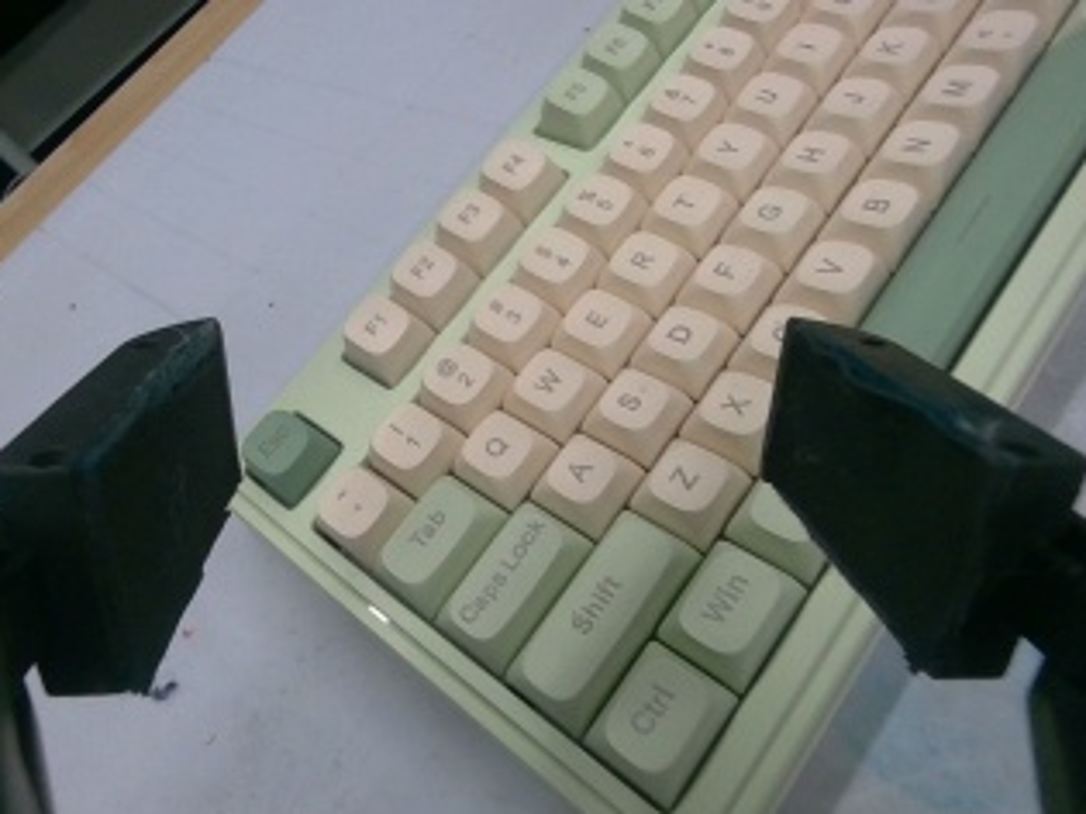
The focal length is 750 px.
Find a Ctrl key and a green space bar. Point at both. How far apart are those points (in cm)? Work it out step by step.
Ctrl key: pixel (663, 719), depth ≈ 12.7 cm
Green space bar: pixel (980, 229), depth ≈ 15.1 cm
Difference across the image ≈ 11.4 cm
Depth difference = 15.1 - 12.7 = 2.4 cm
Straight-line distance = sqrt(difference across the image^2 + depth difference^2) = sqrt(11.4^2 + 2.4^2) = 11.6 cm
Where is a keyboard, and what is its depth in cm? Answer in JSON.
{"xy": [856, 163], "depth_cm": 17.2}
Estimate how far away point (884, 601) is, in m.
0.08
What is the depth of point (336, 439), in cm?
18.5
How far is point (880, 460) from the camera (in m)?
0.08
